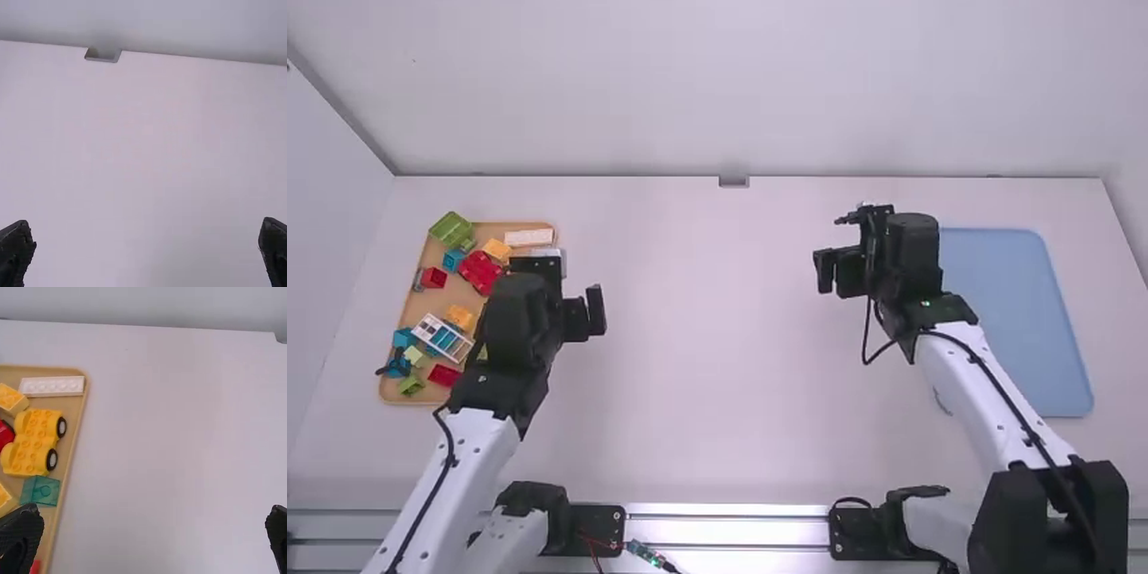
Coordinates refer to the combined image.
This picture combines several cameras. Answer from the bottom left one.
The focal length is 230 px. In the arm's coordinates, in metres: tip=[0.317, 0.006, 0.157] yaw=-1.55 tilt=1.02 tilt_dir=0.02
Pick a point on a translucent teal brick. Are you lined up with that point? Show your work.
Translucent teal brick: at (40, 491)
Where the gripper would land if it went straight down: (153, 556)
Offset right in the picture ≈ -0.132 m
Offset up in the picture ≈ 0.066 m
Picture right, in the arm's axes = (cos(yaw), sin(yaw)) = (cos(-1.55), sin(-1.55)) = (0.021, -1.000)
Picture up, in the arm's axes = (-sin(yaw), cos(yaw)) = (1.000, 0.021)
Move = offset right · picture right + offset up · picture up = -0.132 · (0.021, -1.000) + 0.066 · (1.000, 0.021) = (0.063, 0.133) m
New position = tip + move = (0.317, 0.006) + (0.063, 0.133) = (0.380, 0.139) m
Length of the move = √(0.063² + 0.133²) = 0.147 m
Lined up (within 0.02 m)? 0.147 ≥ 0.02, so no
